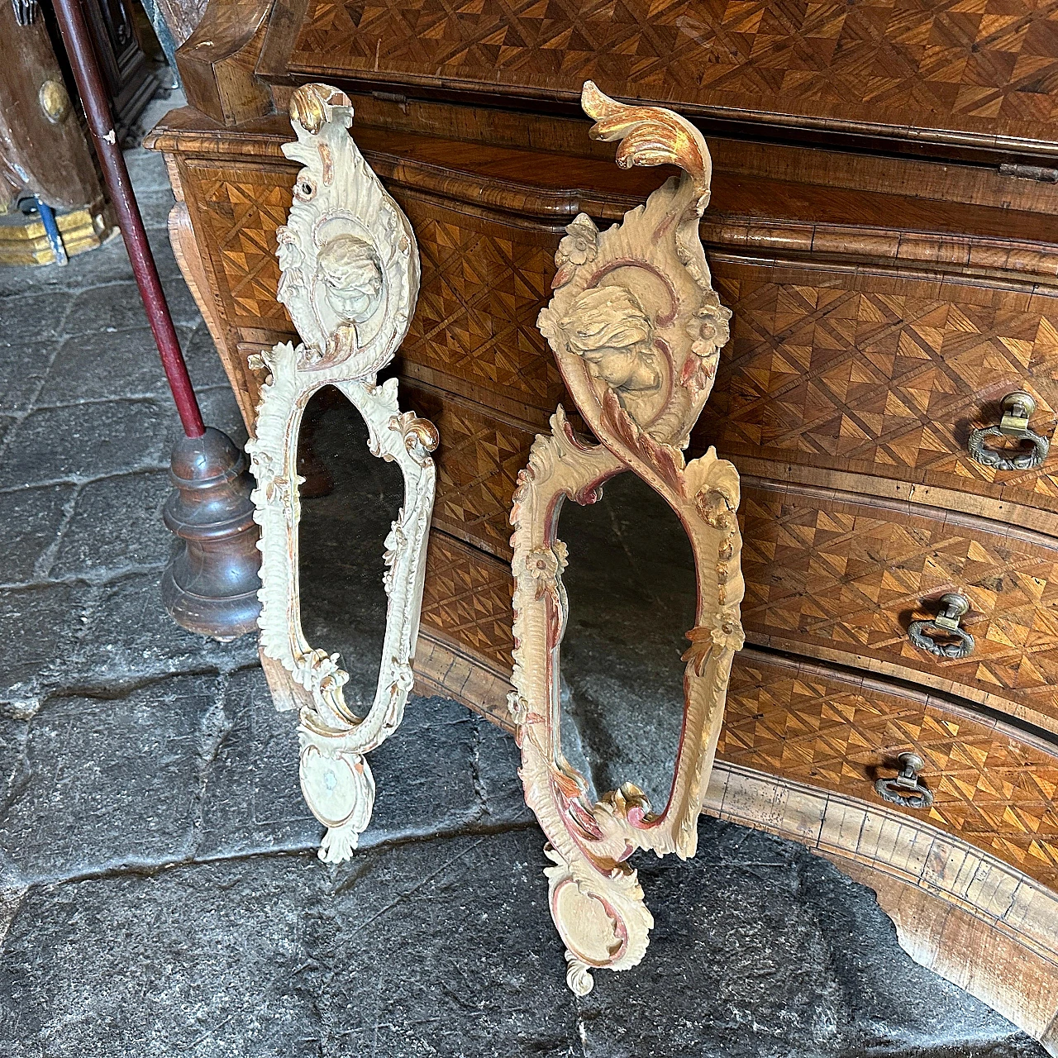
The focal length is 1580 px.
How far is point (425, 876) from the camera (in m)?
1.87
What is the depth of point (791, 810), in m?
1.67
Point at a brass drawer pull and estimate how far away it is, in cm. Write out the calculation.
Position in the image: (1011, 429)
Edge pixels: (989, 465), (1035, 401)
Size in the image = √((1035 − 989)² + (465 − 401)²) = 79 px
Real size ≈ 6.6 cm
Distance from the camera = focal length × real size ÷ size in the image = 1580 × 6.6 ÷ 79 = 132.0 cm
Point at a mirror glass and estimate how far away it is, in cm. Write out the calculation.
Position in the image: (626, 637)
Edge pixels: (626, 472), (626, 780)
Size in the image = 780 − 472 = 308 px
Real size ≈ 32.0 cm
Distance from the camera = focal length × real size ÷ size in the image = 1580 × 32.0 ÷ 308 = 164.2 cm
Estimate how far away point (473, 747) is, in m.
2.05
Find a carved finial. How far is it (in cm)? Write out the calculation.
Position in the image: (648, 135)
Edge pixels: (581, 99), (711, 169)
Size in the image = √((711 − 581)² + (169 − 99)²) = 148 px
Real size ≈ 12.1 cm
Distance from the camera = focal length × real size ÷ size in the image = 1580 × 12.1 ÷ 148 = 129.2 cm
